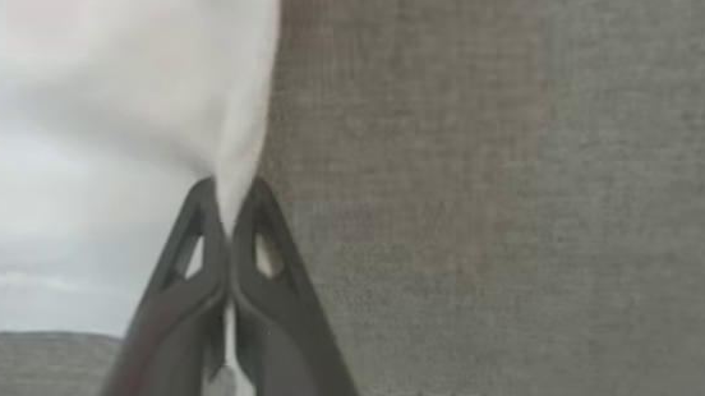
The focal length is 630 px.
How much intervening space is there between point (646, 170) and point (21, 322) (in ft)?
0.40

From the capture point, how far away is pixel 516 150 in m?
0.11

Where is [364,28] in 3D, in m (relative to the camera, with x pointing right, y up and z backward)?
(0.002, 0.028, -0.103)

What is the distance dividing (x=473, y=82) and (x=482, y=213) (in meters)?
0.02

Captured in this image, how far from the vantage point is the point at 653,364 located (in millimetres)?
126

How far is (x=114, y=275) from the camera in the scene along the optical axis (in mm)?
117

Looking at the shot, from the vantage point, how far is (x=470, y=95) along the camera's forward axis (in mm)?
105

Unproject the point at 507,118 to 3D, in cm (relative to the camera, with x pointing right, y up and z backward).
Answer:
(2.5, 1.3, -10.6)

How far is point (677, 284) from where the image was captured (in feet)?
0.38

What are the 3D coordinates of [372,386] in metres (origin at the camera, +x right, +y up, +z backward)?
(0.003, -0.037, -0.132)

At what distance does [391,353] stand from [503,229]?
34 millimetres

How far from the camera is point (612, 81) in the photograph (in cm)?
10.3

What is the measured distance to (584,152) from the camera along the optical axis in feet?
0.35

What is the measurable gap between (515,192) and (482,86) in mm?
19

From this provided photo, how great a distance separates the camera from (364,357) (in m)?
0.13

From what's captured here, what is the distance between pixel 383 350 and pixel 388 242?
2.4 cm

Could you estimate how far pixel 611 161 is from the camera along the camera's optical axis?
10.7 cm
